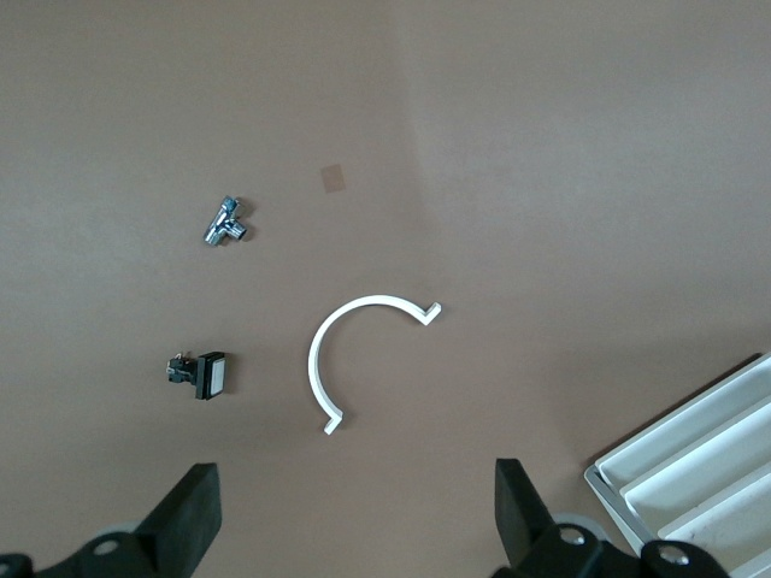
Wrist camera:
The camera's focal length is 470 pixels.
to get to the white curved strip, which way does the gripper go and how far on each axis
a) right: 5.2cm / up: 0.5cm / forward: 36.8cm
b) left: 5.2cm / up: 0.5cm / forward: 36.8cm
a
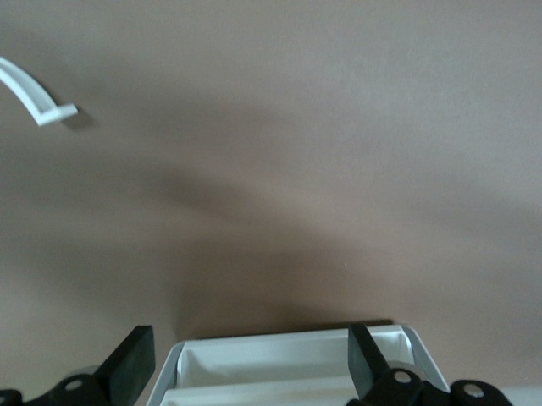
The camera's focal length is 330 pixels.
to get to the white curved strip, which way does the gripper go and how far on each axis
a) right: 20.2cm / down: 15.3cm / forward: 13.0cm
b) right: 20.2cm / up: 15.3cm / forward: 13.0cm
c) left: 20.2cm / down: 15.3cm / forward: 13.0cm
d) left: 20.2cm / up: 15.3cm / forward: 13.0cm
d
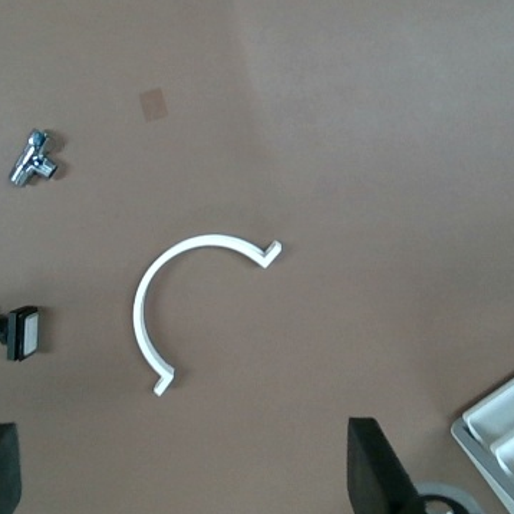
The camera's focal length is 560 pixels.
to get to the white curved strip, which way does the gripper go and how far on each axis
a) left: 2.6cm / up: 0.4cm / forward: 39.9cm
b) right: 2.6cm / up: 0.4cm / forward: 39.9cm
b
